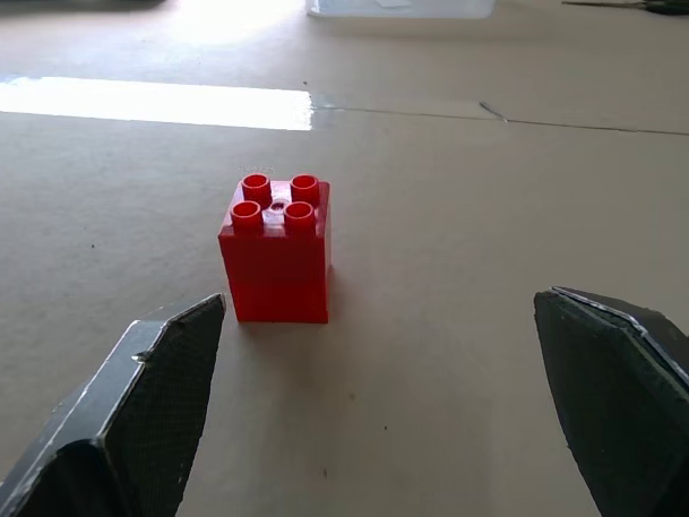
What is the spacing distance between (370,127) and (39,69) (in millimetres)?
260

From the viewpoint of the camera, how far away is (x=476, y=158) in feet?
0.758

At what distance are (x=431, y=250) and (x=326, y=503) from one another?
10.0cm

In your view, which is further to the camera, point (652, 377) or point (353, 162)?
point (353, 162)

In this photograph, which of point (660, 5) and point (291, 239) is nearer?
point (291, 239)

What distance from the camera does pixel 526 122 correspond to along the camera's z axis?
26.5cm

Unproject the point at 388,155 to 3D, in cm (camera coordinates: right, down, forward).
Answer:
(2.3, -5.3, 23.4)

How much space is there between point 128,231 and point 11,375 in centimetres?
7.0

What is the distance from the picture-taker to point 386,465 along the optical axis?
116 millimetres

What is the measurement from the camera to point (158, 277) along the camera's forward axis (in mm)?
165

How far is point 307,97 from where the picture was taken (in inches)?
11.37

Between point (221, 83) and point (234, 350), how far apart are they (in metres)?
0.227

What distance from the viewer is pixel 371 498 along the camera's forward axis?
0.109 meters

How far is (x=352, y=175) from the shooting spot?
0.218 meters

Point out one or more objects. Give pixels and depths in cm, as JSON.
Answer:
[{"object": "red cube", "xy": [276, 251], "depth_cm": 13.5}]

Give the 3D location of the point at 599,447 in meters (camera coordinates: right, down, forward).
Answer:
(0.043, 0.032, 0.076)

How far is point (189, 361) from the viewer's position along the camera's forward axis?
0.264 feet

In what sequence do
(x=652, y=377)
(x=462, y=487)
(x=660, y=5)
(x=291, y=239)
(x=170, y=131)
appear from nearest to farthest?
1. (x=652, y=377)
2. (x=462, y=487)
3. (x=291, y=239)
4. (x=170, y=131)
5. (x=660, y=5)
